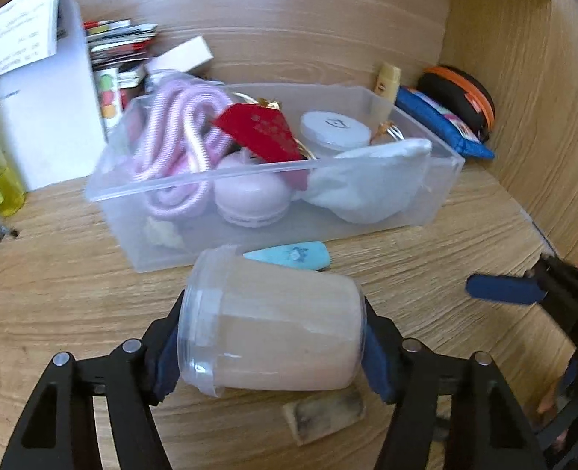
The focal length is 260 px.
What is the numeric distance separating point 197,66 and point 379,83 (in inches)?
11.49

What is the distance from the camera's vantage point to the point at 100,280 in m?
0.15

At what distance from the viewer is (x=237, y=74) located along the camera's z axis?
0.32 m

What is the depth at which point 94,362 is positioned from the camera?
0.06m

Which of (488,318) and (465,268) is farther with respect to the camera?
(465,268)

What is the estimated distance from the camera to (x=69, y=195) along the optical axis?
0.20 metres

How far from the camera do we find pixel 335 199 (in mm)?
164

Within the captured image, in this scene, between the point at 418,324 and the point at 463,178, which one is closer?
the point at 418,324

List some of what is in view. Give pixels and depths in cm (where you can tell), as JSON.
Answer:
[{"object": "clear storage bin", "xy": [427, 215]}, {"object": "small beige eraser", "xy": [324, 416], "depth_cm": 10.7}, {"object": "teal clip", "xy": [290, 254], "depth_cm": 17.0}]

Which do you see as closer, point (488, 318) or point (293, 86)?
point (488, 318)

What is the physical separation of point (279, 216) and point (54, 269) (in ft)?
0.59

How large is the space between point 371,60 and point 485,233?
32.5 cm

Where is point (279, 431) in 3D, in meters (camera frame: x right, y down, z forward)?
(-0.003, 0.101, 0.107)

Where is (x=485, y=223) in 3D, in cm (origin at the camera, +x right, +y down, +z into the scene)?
(23.6, -1.2, 25.1)

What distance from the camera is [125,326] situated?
0.432 feet

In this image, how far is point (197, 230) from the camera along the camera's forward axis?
0.481 ft

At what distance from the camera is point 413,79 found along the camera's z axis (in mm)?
400

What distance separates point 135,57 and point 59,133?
0.365ft
